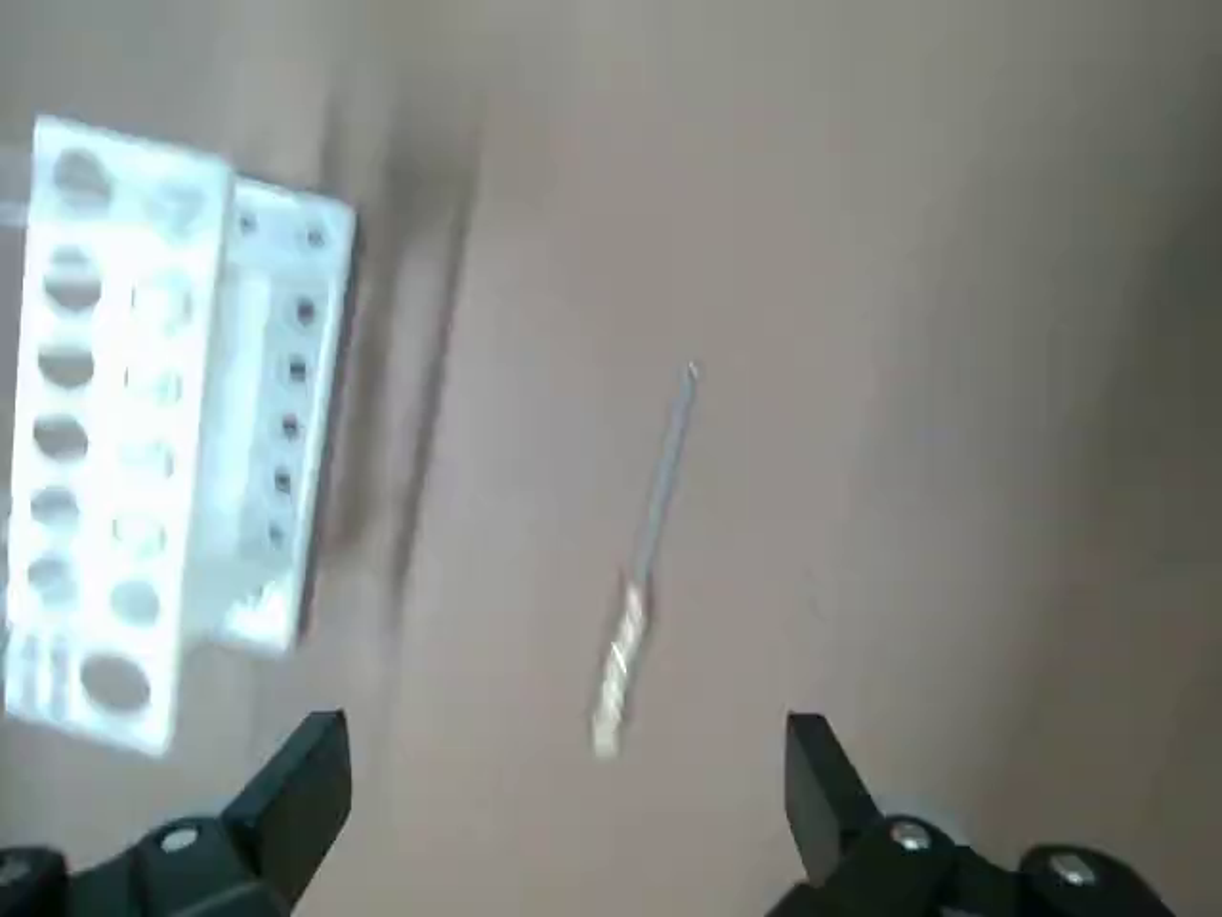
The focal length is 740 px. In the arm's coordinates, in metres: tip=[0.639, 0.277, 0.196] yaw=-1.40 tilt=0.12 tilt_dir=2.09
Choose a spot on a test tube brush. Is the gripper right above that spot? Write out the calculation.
Test tube brush: at (644, 562)
Spot straight below the gripper: (643, 514)
Error right in the image ≈ 0.000 m
Error up in the image ≈ -0.023 m
Image right, in the arm's axes = (cos(yaw), sin(yaw)) = (cos(-1.40), sin(-1.40)) = (0.170, -0.985)
Image up, in the arm's axes = (-sin(yaw), cos(yaw)) = (0.985, 0.170)
Move = error right · image right + error up · image up = 0.000 · (0.170, -0.985) + (-0.023) · (0.985, 0.170) = (-0.023, -0.004) m
New position = tip + move = (0.639, 0.277) + (-0.023, -0.004) = (0.616, 0.273) m
Length of the move = √((-0.023)² + (-0.004)²) = 0.023 m
Lined up (within 0.02 m)? 0.023 ≥ 0.02, so no
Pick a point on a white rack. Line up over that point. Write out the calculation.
White rack: at (153, 411)
Spot straight below the gripper: (643, 514)
Error right in the image ≈ -0.168 m
Error up in the image ≈ 0.057 m
Image right, in the arm's axes = (cos(yaw), sin(yaw)) = (cos(-1.40), sin(-1.40)) = (0.170, -0.985)
Image up, in the arm's axes = (-sin(yaw), cos(yaw)) = (0.985, 0.170)
Move = error right · image right + error up · image up = -0.168 · (0.170, -0.985) + 0.057 · (0.985, 0.170) = (0.028, 0.175) m
New position = tip + move = (0.639, 0.277) + (0.028, 0.175) = (0.667, 0.452) m
Length of the move = √(0.028² + 0.175²) = 0.177 m
Already lined up (within 0.02 m)? 0.177 ≥ 0.02, so no
